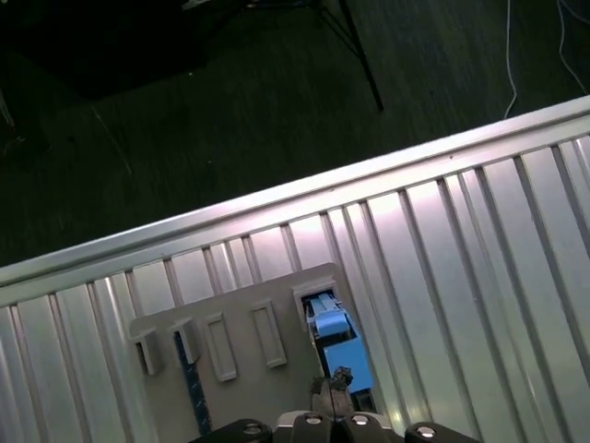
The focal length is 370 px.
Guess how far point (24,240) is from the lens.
115.7 centimeters
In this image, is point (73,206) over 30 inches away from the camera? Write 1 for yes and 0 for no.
1
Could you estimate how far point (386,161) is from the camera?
35.5 centimeters
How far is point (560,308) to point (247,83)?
106.1 centimeters
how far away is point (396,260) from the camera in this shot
35.0 centimeters
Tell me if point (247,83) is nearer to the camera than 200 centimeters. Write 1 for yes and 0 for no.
1
